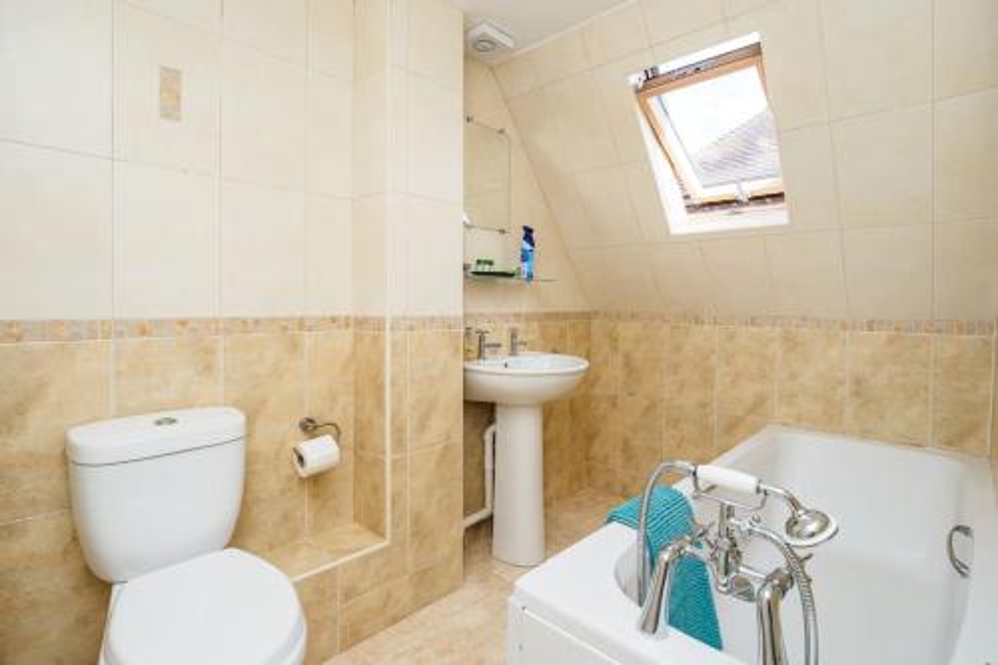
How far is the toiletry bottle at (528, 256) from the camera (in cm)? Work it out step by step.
Edges: (528, 225), (526, 280)
Actual span ≈ 27.0 cm
Apparent span = sqrt((528 - 526)^2 + (280 - 225)^2) = 55 px
Focal length ≈ 510 px
Depth = focal length * actual span / apparent span = 510 * 27.0 / 55 = 250.4 cm
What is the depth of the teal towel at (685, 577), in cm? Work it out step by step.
Edges: (631, 498), (721, 647)
Actual span ≈ 41.5 cm
Apparent span = sqrt((721 - 631)^2 + (647 - 498)^2) = 174 px
Depth = focal length * actual span / apparent span = 510 * 41.5 / 174 = 121.6 cm
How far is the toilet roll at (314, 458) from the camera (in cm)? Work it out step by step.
Edges: (294, 462), (340, 448)
Actual span ≈ 16.6 cm
Apparent span = sqrt((340 - 294)^2 + (462 - 448)^2) = 48 px
Depth = focal length * actual span / apparent span = 510 * 16.6 / 48 = 176.4 cm
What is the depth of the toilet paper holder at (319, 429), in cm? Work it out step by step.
Edges: (298, 426), (341, 429)
Actual span ≈ 15.8 cm
Apparent span = sqrt((341 - 298)^2 + (429 - 426)^2) = 43 px
Depth = focal length * actual span / apparent span = 510 * 15.8 / 43 = 187.4 cm
